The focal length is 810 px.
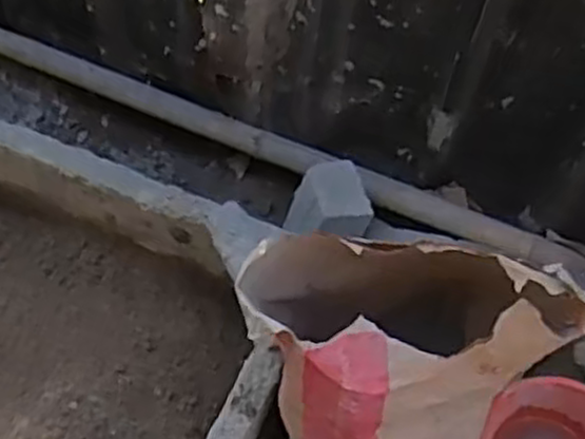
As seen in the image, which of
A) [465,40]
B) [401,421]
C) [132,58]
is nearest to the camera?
[401,421]

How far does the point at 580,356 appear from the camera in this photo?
55.04 inches

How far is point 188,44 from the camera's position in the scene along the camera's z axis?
147.6 centimetres

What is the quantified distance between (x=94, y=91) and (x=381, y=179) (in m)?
0.680

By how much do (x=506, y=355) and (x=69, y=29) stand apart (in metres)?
1.174

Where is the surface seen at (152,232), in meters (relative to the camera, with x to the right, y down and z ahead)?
(-0.232, 0.022, 1.348)

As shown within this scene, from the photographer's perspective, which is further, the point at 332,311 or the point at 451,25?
the point at 451,25

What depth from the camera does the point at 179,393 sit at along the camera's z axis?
127.1 cm

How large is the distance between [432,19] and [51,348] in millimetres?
819

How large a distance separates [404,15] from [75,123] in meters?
0.762

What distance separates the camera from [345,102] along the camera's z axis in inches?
60.54

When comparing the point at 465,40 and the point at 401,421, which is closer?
the point at 401,421

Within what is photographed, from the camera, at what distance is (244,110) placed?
158.6 cm

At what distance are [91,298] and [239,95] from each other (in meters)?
0.480

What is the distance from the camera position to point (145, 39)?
1558mm

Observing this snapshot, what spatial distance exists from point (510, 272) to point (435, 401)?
0.171 metres

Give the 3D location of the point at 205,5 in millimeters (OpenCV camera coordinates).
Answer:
(-149, -364, 1392)

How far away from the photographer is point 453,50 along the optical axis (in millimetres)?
1336

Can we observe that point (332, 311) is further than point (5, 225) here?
No

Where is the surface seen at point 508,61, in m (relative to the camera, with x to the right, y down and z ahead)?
(0.359, -0.261, 1.335)

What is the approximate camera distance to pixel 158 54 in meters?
1.572

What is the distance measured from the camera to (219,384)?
130.8 centimetres

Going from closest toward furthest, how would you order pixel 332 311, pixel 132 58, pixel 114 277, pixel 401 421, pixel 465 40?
pixel 401 421, pixel 332 311, pixel 465 40, pixel 114 277, pixel 132 58
